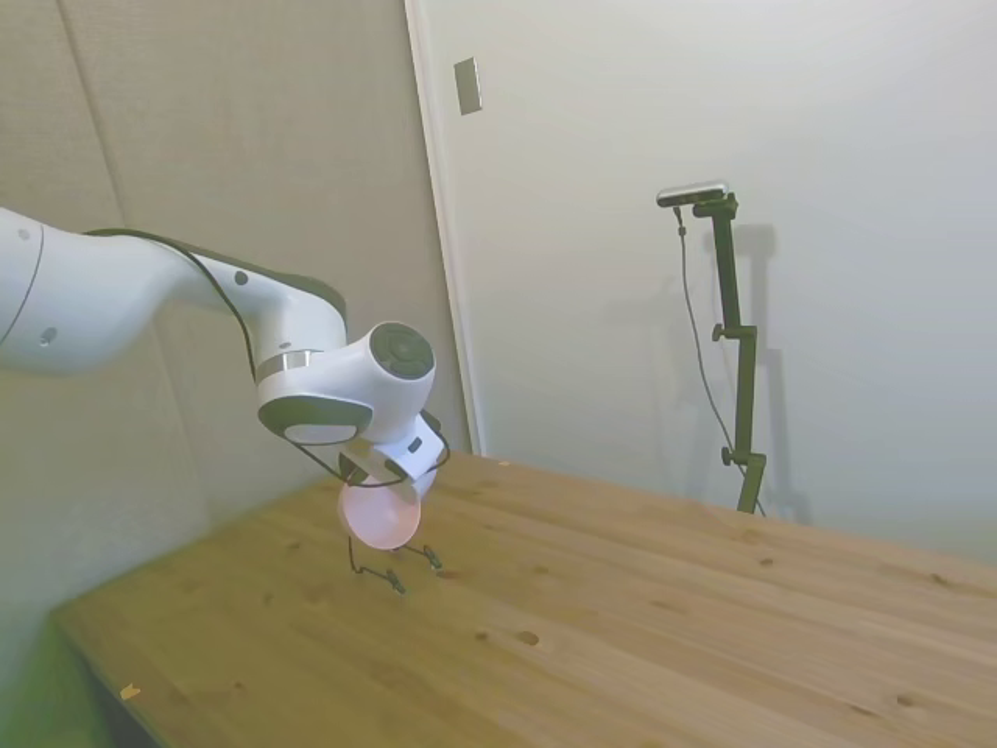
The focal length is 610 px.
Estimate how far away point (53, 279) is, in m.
0.417
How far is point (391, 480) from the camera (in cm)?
76.4
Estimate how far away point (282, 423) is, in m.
0.591
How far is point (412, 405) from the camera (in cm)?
63.5
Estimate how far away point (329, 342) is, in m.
0.630
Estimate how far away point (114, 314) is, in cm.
45.1
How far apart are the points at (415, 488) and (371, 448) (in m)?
0.079
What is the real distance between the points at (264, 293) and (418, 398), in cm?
18.7
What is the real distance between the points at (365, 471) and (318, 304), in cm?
24.2
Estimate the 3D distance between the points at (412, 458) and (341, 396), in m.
0.148
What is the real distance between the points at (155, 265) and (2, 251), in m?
0.115
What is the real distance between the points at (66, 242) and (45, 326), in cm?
6.3
